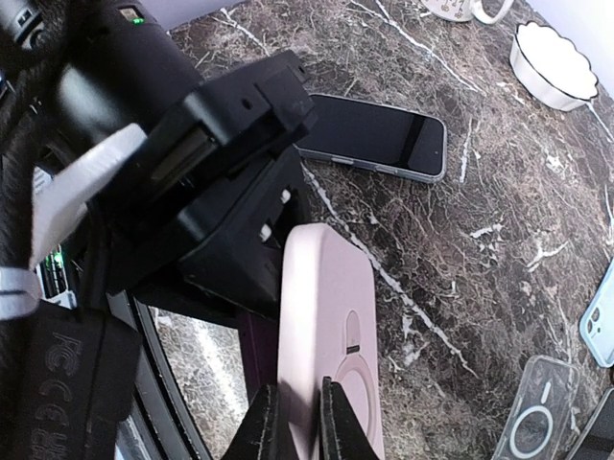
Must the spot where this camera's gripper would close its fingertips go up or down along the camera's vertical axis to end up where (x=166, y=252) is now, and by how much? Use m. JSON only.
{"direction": "up", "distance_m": 0.046}

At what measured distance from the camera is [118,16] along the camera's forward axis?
0.239 ft

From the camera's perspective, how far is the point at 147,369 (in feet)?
0.842

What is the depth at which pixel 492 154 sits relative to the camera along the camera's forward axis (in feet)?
0.991

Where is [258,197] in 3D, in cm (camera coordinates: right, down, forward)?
(-1.1, -1.0, 9.5)

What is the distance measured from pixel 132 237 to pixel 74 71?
5.1 cm

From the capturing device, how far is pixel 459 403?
0.778ft

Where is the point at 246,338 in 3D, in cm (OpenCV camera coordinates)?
(-1.7, 3.6, 10.6)

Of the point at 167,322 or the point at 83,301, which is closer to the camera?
the point at 83,301

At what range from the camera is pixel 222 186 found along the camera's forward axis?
0.276ft

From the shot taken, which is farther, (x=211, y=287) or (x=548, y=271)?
(x=548, y=271)

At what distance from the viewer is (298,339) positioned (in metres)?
0.091

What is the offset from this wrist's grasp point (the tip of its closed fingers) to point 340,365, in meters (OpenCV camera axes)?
(0.014, -0.006, 0.011)

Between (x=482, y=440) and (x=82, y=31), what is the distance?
0.372 metres

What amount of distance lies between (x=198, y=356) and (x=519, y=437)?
0.312m

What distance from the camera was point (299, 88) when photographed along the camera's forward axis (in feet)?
0.296

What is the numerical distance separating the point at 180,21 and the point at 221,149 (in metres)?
0.442

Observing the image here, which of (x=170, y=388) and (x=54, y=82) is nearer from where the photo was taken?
(x=54, y=82)

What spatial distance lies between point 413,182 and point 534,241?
0.475 feet

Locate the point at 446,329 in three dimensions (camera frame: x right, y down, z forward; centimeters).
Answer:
(12.9, 8.5, 25.7)

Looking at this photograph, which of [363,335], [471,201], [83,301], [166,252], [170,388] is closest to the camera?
[83,301]

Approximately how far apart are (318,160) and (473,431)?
0.293 metres

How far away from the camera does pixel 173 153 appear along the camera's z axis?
69 mm

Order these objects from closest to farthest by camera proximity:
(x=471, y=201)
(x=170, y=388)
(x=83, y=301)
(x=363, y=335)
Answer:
(x=83, y=301), (x=363, y=335), (x=170, y=388), (x=471, y=201)

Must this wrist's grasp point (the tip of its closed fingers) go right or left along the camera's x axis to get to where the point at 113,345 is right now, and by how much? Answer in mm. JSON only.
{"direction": "left", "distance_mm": 37}

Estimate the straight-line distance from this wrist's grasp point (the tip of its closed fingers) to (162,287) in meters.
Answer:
0.057

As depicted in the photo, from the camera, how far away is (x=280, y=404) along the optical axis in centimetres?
8.4
